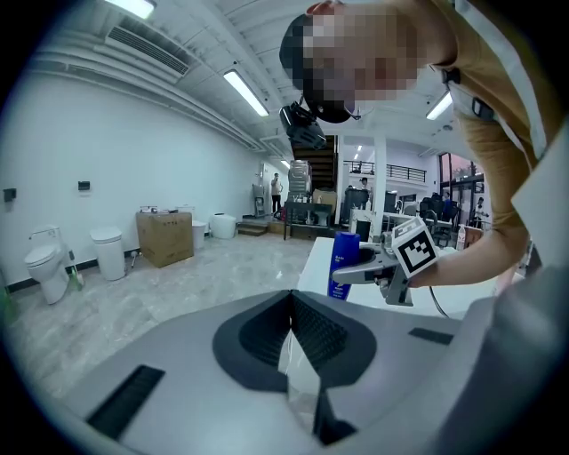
(1) Is distance camera to pixel (x=262, y=184) smaller than 7ft? (yes/no)
Solution: No
(2) In this picture, how far from the camera is pixel (x=308, y=218) in feet?
Solution: 9.7ft
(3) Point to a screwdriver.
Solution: There isn't a screwdriver in this view.
(4) At which pixel can you see a bottle, and how far away, in feet?
Solution: (x=343, y=264), 0.9ft
